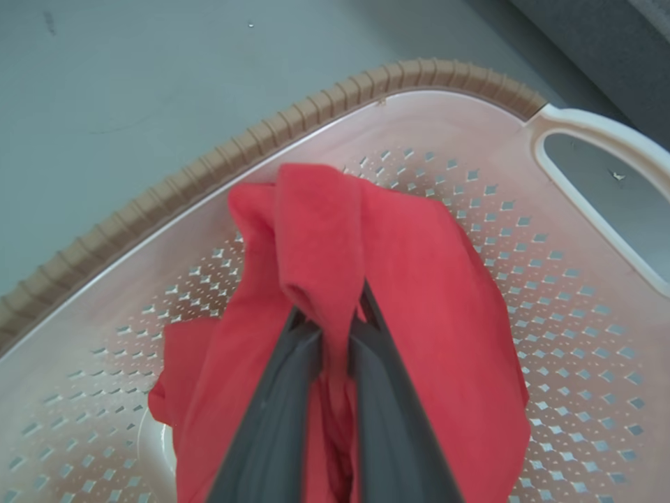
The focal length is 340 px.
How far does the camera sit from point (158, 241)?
124 mm

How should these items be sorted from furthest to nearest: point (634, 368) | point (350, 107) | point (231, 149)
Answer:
point (634, 368) > point (350, 107) > point (231, 149)

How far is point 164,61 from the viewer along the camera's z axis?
0.30 metres

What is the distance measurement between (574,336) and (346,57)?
0.988ft

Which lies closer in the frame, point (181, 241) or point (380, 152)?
point (181, 241)

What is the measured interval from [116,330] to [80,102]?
0.24 metres

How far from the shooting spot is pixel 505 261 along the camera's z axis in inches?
8.81

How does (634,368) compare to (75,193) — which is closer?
(634,368)

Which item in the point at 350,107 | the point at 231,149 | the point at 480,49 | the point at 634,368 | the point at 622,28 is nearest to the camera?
the point at 231,149

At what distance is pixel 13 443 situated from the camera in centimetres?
11.3

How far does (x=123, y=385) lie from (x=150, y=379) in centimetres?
1.5

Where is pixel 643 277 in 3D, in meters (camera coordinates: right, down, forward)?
(0.151, 0.013, 0.161)

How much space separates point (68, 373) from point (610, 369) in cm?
26.6

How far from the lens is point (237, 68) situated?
0.31 metres

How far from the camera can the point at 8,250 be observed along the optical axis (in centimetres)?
24.1

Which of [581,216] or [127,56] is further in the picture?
[127,56]

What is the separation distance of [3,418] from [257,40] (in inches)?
12.98

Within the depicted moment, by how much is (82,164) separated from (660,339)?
392mm

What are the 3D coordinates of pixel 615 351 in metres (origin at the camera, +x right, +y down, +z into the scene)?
(0.156, 0.055, 0.183)

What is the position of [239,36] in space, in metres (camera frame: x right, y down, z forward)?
(-0.088, -0.197, 0.315)

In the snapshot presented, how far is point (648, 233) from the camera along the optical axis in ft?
1.15

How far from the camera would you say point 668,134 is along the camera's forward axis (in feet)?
0.92

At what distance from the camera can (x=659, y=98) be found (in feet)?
0.88
